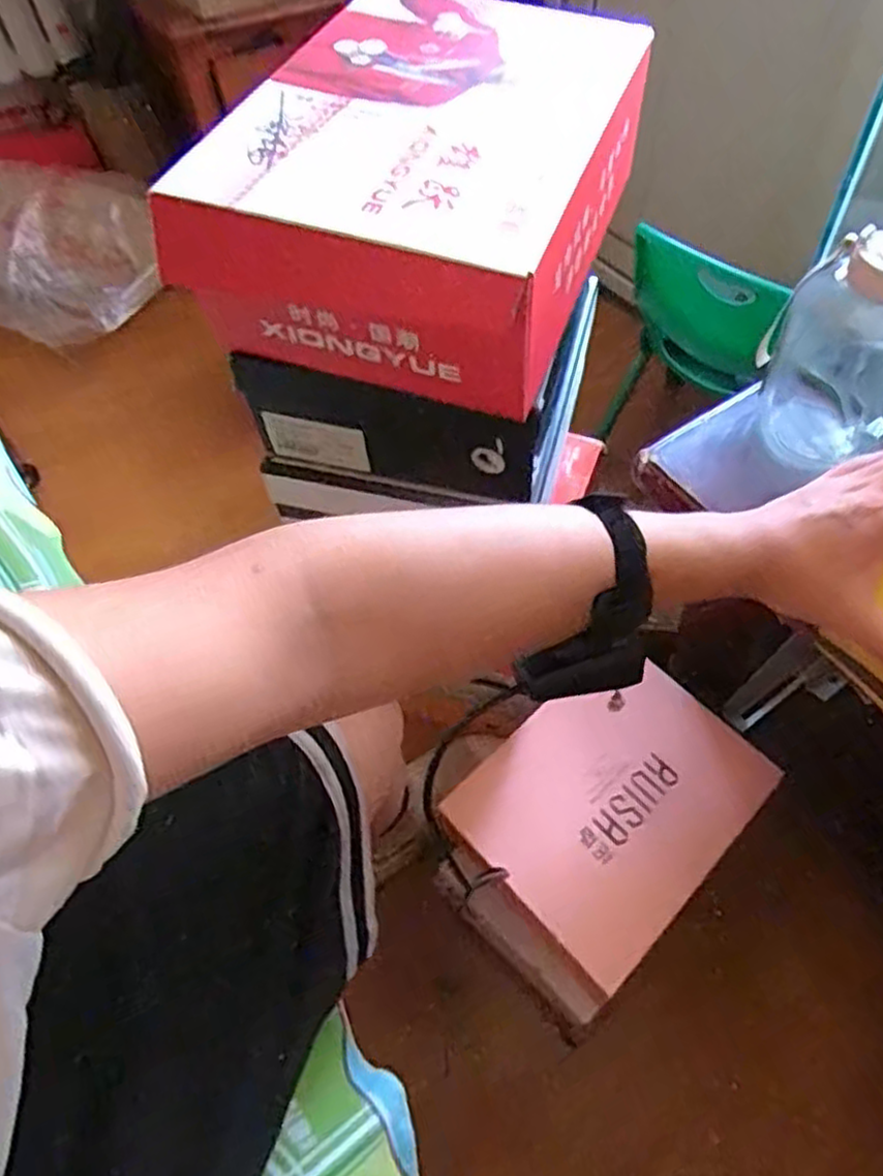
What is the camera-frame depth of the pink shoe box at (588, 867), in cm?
84.3
